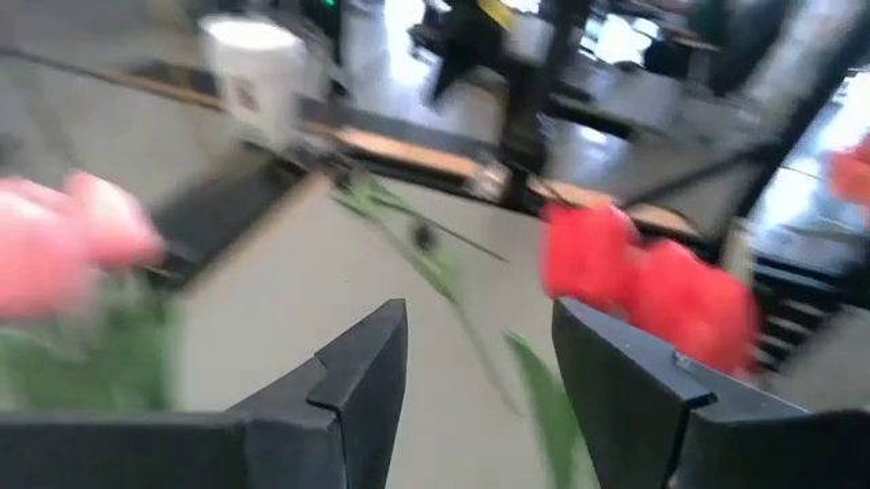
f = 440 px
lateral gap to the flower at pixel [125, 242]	0.162 m left.
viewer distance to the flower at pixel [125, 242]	0.212 m.
